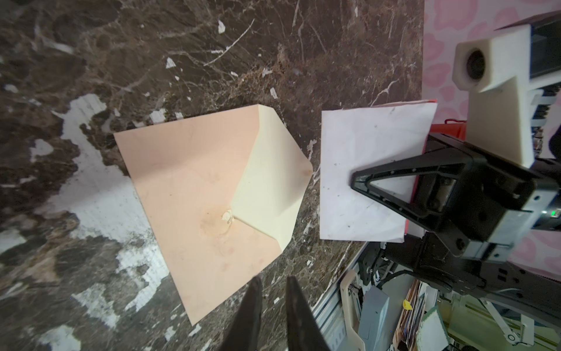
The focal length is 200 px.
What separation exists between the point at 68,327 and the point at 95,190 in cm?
8.3

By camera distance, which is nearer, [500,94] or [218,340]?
[500,94]

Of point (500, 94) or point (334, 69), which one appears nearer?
point (500, 94)

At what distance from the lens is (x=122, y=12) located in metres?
0.120

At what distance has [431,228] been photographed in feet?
0.552

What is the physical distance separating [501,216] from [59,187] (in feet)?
0.912

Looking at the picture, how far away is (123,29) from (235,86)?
0.260 feet

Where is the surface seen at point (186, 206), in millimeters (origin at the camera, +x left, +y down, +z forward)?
(70, 24, 159)

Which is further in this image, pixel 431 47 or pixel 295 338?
pixel 431 47

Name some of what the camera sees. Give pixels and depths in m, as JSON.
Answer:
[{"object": "letter", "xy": [349, 142], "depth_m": 0.168}]

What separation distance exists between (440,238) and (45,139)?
11.07 inches

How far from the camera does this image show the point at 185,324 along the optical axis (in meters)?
0.173

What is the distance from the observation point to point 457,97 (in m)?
0.492

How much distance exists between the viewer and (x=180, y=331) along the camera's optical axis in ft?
0.561

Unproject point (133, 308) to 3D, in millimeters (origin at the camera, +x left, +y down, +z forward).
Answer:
(103, 92, 145)

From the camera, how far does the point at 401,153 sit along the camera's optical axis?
0.547 feet

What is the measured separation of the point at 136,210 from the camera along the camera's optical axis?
0.139 m

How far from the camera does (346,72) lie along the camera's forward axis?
27.5 centimetres
